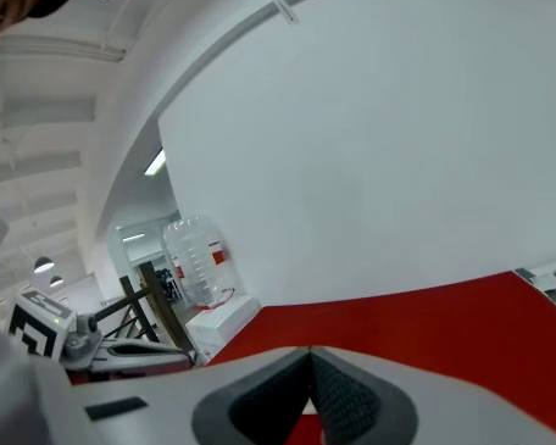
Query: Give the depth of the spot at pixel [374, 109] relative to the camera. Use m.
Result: About 0.549 metres.
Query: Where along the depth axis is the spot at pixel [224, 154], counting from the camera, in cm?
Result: About 87.3 centimetres.
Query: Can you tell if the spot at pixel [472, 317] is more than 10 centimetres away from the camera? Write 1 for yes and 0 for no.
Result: 1
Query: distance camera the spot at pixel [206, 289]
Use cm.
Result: About 81.6 centimetres.
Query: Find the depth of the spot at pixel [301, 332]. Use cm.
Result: About 59.2 centimetres.
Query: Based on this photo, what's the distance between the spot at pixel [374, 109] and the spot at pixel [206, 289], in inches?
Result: About 39.5 inches.
